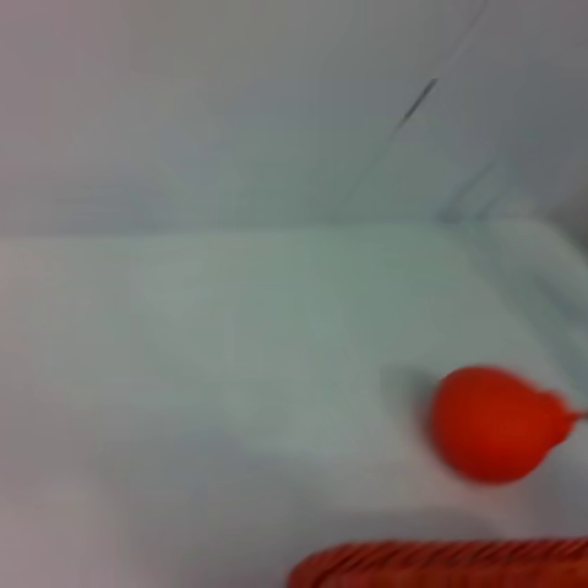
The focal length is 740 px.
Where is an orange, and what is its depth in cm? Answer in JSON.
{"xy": [496, 424], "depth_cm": 48.8}
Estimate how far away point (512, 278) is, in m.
0.80
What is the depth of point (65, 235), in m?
0.48
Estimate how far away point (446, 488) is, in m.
0.50
